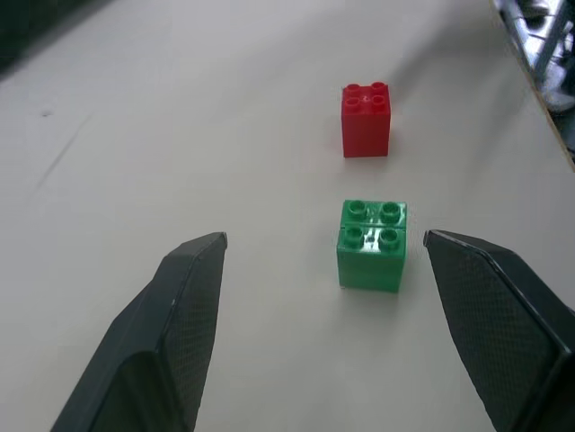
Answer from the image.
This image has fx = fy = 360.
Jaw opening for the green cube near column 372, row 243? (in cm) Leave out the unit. 3.2
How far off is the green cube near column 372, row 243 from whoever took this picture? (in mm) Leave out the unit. 169
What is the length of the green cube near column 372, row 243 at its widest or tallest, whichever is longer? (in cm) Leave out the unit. 4.6
